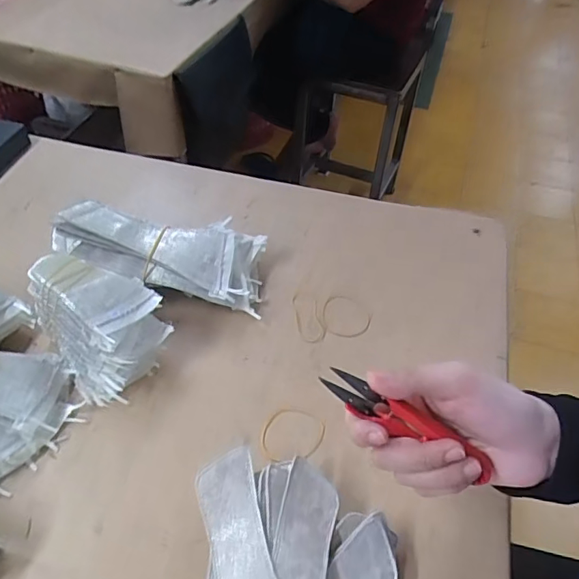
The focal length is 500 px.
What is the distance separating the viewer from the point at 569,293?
1487 mm

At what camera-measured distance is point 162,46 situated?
44.82 inches

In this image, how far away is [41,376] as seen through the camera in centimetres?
40.5

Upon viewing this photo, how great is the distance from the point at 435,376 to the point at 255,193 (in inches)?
14.46

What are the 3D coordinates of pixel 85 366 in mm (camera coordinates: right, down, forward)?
(-165, 62, 406)

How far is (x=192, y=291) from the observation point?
461 mm

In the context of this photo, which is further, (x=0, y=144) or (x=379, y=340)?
(x=0, y=144)

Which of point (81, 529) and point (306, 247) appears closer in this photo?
point (81, 529)

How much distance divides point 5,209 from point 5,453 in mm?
311

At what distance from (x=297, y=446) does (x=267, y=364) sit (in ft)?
0.267

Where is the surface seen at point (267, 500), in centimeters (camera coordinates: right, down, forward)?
(-1.5, 14.1, 33.3)

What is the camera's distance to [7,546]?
34.0 centimetres

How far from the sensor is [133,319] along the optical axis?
1.325 ft

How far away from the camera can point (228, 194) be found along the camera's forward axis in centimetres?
58.8

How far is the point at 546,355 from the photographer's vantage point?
1327mm

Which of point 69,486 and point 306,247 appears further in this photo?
point 306,247

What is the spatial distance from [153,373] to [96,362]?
1.98 inches

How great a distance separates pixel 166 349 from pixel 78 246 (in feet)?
0.414

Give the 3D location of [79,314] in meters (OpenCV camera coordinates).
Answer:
(-0.164, 0.019, 0.391)

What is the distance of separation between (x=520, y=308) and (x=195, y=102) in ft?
3.417

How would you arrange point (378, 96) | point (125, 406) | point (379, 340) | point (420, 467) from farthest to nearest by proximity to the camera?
point (378, 96) → point (379, 340) → point (125, 406) → point (420, 467)

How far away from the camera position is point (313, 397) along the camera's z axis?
1.392 feet

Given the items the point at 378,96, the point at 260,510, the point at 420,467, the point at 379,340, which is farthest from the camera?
the point at 378,96
